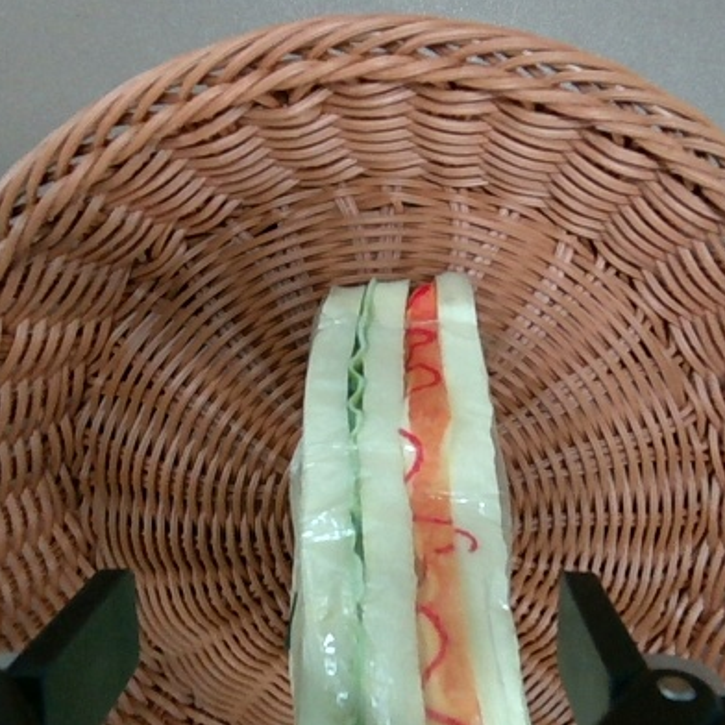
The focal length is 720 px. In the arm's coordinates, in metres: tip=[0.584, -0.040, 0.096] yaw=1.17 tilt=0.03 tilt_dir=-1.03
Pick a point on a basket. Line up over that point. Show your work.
Basket: pixel (95, 400)
Where the gripper would land: (353, 583)
Error right in the image ≈ -0.096 m
Error up in the image ≈ 0.021 m
Image right, in the arm's axes = (cos(yaw), sin(yaw)) = (cos(1.17), sin(1.17)) = (0.390, 0.921)
Image up, in the arm's axes = (-sin(yaw), cos(yaw)) = (-0.921, 0.390)
Move = error right · image right + error up · image up = -0.096 · (0.390, 0.921) + 0.021 · (-0.921, 0.390) = (-0.057, -0.080) m
New position = tip + move = (0.584, -0.040) + (-0.057, -0.080) = (0.527, -0.120) m
Distance to move = √((-0.057)² + (-0.080)²) = 0.098 m
Lined up before moving (within 0.02 m)? 0.098 ≥ 0.02, so no
